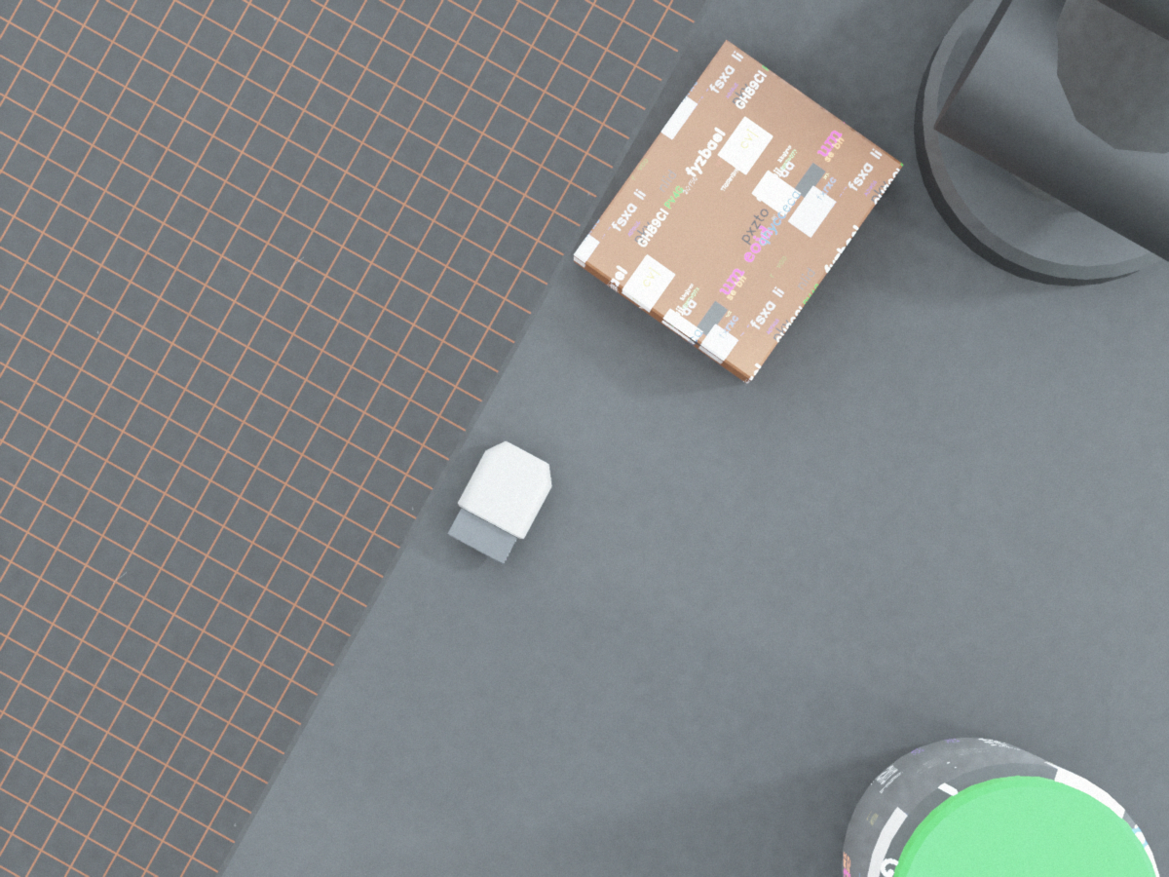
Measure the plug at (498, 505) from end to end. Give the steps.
Real span ≈ 3.7 cm
Edge pixels: (475, 549), (527, 453)
Span in the image = √((527 - 475)² + (549 - 453)²) = 109 px
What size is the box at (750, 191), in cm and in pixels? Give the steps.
Real span ≈ 8.9 cm
Edge pixels: (659, 321), (814, 102)
Span in the image = √((814 - 659)² + (321 - 102)²) = 268 px
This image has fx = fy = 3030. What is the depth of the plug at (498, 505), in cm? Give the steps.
Depth = focal length × real span / span in the image = 3030 × 3.7 / 109 = 102.9 cm
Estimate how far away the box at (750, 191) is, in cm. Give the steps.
Depth = focal length × real span / span in the image = 3030 × 8.9 / 268 = 100.6 cm
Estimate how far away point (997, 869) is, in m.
0.881
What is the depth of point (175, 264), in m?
1.800
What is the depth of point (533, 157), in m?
1.802
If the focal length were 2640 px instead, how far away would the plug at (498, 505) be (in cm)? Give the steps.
Depth = focal length × real span / span in the image = 2640 × 3.7 / 109 = 89.6 cm
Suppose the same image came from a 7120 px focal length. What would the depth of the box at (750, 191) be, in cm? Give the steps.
Depth = focal length × real span / span in the image = 7120 × 8.9 / 268 = 236.4 cm
